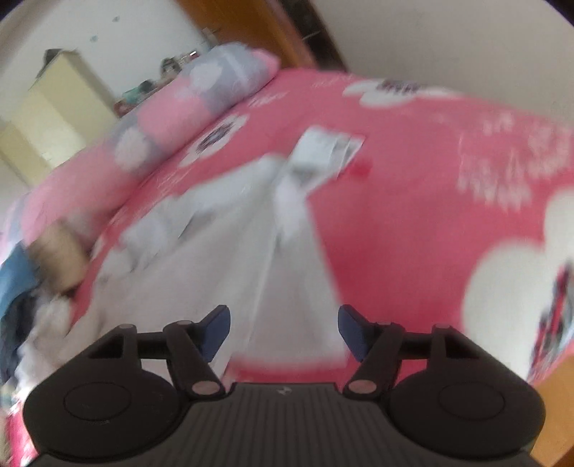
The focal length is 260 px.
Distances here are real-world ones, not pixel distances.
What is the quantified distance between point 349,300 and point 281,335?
6.4cm

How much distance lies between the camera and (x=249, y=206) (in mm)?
341

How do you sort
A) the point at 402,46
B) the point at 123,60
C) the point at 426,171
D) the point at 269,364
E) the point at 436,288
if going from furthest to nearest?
1. the point at 123,60
2. the point at 402,46
3. the point at 426,171
4. the point at 269,364
5. the point at 436,288

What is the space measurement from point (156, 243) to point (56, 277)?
1.788ft

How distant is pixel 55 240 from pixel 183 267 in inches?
26.16

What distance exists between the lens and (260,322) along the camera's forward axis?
0.241 meters

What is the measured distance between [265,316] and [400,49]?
1.505m

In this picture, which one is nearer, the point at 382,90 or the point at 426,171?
the point at 426,171

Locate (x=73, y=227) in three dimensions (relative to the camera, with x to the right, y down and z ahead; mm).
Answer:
(-702, -60, 691)

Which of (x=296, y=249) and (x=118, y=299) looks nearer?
(x=296, y=249)

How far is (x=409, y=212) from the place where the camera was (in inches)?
9.28

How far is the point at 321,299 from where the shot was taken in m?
0.226

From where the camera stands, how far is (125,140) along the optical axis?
682 millimetres

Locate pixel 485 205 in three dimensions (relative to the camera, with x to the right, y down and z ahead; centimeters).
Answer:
(18.2, -3.7, 19.2)

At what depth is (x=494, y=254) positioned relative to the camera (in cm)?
16.4

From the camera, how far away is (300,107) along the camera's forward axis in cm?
54.5

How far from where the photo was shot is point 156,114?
0.693 metres

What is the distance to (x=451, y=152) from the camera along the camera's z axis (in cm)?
24.7

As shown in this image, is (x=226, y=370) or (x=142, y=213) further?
(x=142, y=213)

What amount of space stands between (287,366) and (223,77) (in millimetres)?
827

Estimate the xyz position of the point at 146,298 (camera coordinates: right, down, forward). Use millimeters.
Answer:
(-218, 84, 382)

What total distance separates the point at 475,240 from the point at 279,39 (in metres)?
2.587

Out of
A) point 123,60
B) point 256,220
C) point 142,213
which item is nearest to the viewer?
point 256,220
